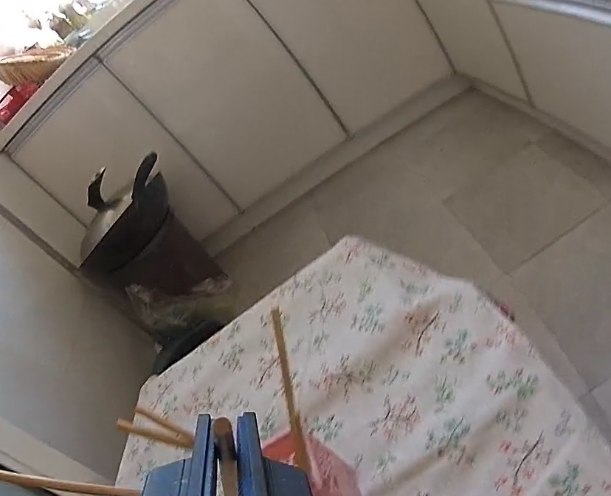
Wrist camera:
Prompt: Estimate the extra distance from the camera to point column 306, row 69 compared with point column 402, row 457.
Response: Approx. 31.4 in

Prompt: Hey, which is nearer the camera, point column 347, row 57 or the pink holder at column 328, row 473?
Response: The pink holder at column 328, row 473

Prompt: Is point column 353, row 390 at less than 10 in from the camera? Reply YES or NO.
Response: NO

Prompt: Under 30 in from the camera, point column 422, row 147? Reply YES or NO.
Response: NO

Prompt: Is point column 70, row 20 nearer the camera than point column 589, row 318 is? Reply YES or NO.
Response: NO

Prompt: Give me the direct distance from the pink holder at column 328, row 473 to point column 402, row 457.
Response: Approx. 3.5 in

